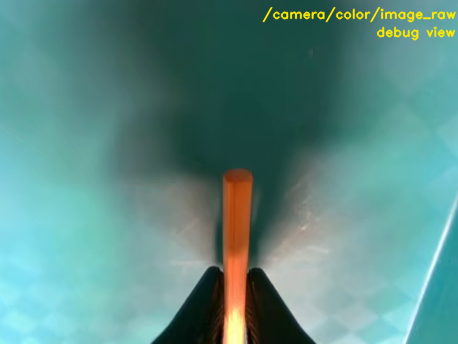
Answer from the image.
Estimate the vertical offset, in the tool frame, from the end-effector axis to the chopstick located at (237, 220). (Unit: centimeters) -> up by 2.4
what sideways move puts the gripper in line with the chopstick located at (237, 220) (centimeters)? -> right by 0.1
